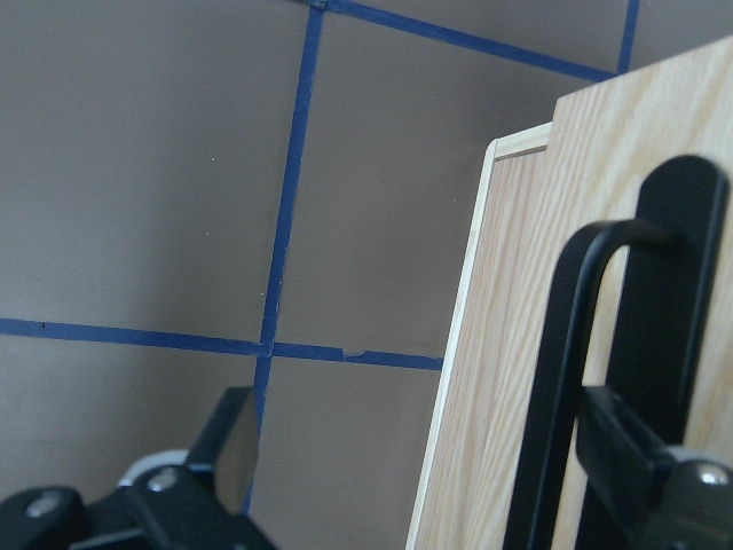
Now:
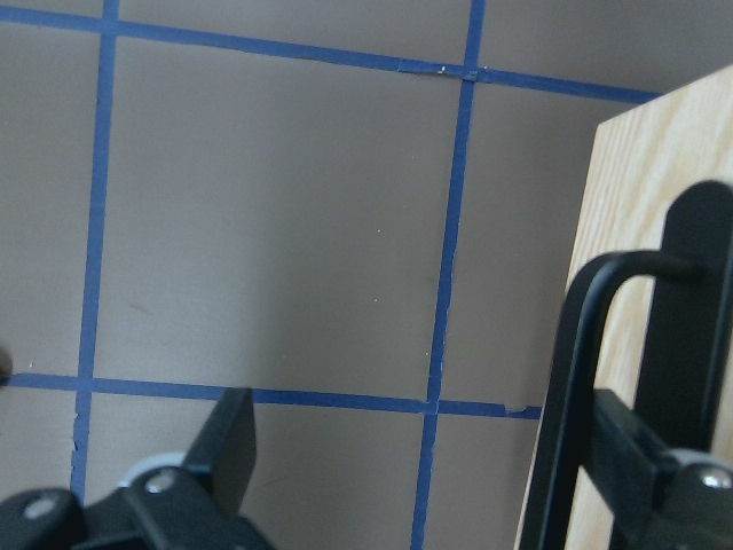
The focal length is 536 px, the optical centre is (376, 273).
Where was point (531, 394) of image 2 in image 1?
[371, 338]
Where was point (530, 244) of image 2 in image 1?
[375, 186]
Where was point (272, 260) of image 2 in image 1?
[89, 182]
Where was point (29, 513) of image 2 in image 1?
on the gripper
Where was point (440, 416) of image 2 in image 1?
[274, 359]
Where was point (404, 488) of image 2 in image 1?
hidden
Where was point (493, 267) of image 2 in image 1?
[335, 207]
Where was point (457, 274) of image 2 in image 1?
[297, 212]
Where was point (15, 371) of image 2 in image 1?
out of view
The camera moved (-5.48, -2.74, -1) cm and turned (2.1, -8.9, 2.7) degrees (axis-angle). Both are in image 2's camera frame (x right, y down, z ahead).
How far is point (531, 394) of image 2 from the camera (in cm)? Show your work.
In image 1: (371, 338)
Lens distortion: small
Corrected for the turn = (371, 338) rotated by (-2.1, 8.9, -2.7) degrees = (459, 357)
Disparity in x = 459 - 531 = -72 px
Pixels from centre = 459 - 376 = 83 px
Depth = (focal length · move right - pixels from centre · move ahead) / disparity = (536 · (-5.48) - 83 · (-1)) / (-72) = (-2937.28 - (-83)) / (-72) = -2854.28 / (-72) = 39.6 cm
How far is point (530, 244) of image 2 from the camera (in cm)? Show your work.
In image 1: (375, 186)
Lens distortion: small
Corrected for the turn = (375, 186) rotated by (-2.1, 8.9, -2.7) degrees = (455, 203)
Disparity in x = 455 - 530 = -75 px
Pixels from centre = 455 - 376 = 79 px
Depth = (focal length · move right - pixels from centre · move ahead) / disparity = (536 · (-5.48) - 79 · (-1)) / (-75) = (-2937.28 - (-79)) / (-75) = -2858.28 / (-75) = 38.1 cm
